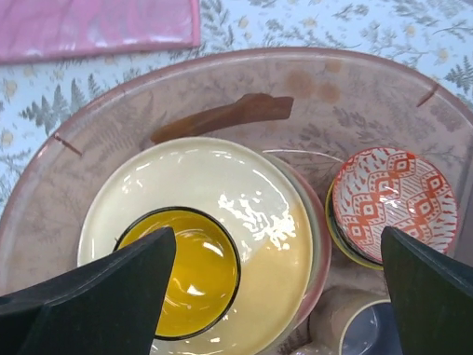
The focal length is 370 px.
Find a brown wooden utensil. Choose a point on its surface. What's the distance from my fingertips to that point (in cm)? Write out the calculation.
Where the fingertips would meet: at (277, 235), depth ~ 14.9 cm
Brown wooden utensil: at (225, 115), depth ~ 34.8 cm
Ahead = object depth - fingertip depth = 34.8 - 14.9 = 19.9 cm
Right of the fingertips ~ -5.1 cm
Down from the fingertips ~ -8.9 cm
Distance = sqrt(ahead**2 + right**2 + down**2) = sqrt(19.9**2 + (-5.1)**2 + (-8.9)**2) = 22.4 cm
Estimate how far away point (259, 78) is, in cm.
31.0
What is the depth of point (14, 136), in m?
0.397
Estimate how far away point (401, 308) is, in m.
0.123
